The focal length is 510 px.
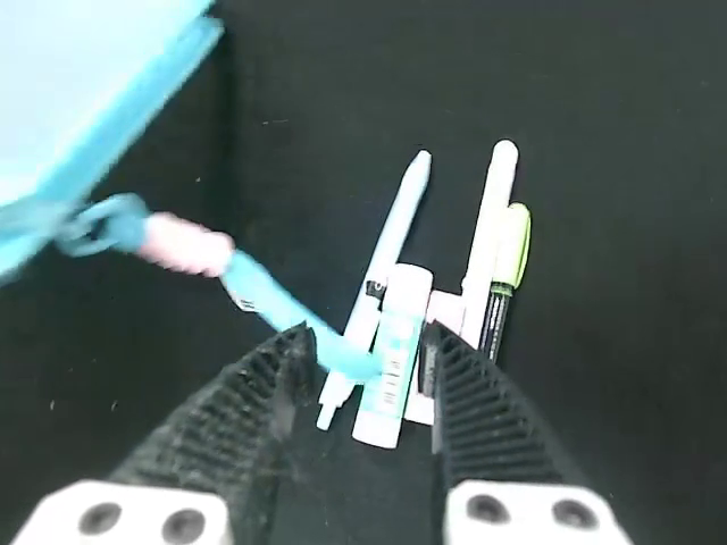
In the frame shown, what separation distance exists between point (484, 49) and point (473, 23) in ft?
0.06

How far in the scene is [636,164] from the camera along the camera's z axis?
271mm

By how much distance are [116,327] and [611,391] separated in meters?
0.24

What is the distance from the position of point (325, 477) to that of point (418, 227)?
128mm

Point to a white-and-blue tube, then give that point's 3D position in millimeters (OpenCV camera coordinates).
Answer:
[391,357], at (16, 41, 235)

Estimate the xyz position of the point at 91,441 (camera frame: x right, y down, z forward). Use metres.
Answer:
(-0.121, 0.080, 0.236)

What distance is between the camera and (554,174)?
0.881 ft

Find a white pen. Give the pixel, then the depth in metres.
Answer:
(491, 223), 0.257 metres

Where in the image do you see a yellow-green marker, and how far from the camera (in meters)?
(511, 256), 0.250 meters

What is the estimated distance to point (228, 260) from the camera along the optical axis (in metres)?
0.22

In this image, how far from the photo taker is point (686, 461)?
0.24 meters

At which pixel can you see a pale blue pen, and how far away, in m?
(391, 244), 0.254 m

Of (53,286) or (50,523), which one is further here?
(53,286)

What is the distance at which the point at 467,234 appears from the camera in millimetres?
261

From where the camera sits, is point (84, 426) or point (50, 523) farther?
point (84, 426)

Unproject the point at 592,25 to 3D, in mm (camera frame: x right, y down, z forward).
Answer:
(130, -133, 286)

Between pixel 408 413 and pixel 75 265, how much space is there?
17.5cm

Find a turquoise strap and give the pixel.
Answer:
(278,308)

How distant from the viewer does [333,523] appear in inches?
9.22

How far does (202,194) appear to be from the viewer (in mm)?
260

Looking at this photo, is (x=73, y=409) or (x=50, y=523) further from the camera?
(x=73, y=409)

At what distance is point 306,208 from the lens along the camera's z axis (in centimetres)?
26.1
